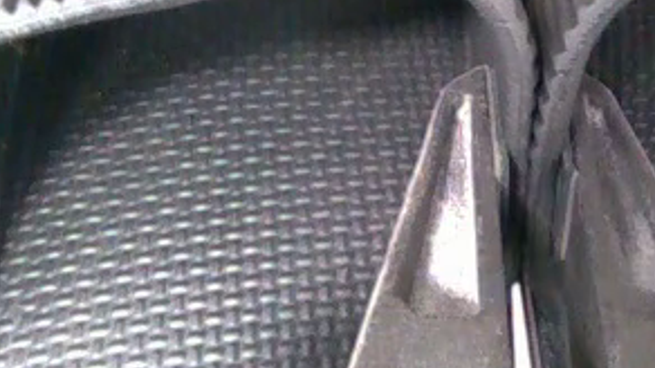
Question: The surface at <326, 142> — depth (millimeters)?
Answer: around 160 mm

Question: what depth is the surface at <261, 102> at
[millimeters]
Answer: around 168 mm

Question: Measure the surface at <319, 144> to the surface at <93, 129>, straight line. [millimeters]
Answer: around 50 mm

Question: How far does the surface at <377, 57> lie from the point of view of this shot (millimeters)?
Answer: around 164 mm

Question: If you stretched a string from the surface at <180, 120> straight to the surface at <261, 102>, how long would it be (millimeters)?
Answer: around 18 mm

